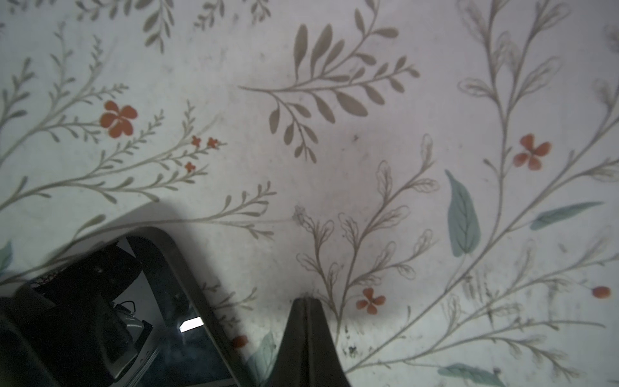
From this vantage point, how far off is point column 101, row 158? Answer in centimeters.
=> roughly 8.9 cm
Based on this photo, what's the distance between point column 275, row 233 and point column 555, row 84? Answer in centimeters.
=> roughly 12.4 cm
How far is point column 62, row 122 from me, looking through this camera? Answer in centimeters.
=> roughly 8.7 cm
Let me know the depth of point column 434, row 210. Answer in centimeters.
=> roughly 9.1 cm
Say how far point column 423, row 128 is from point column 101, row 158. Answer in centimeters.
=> roughly 13.2 cm
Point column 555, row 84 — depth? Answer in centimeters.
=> roughly 8.4 cm
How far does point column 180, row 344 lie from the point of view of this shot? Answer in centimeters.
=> roughly 8.8 cm
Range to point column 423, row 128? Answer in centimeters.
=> roughly 8.6 cm
